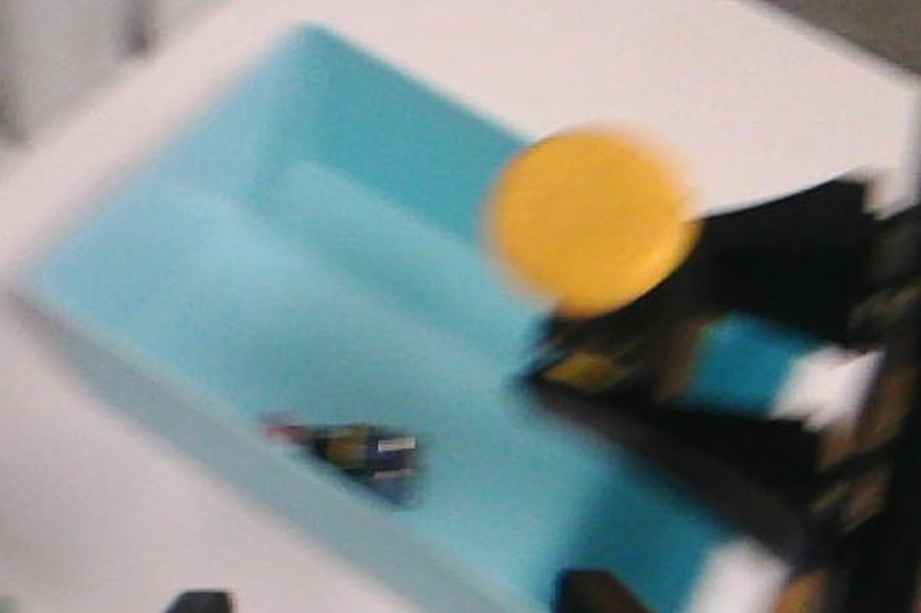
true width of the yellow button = 4 cm
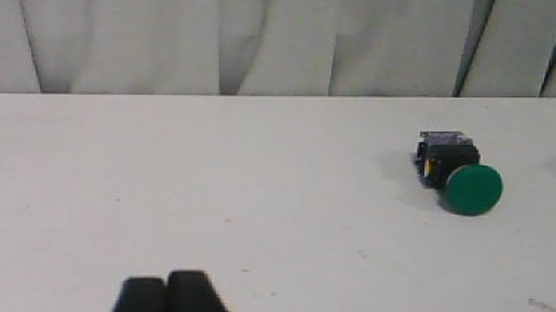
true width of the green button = 4 cm
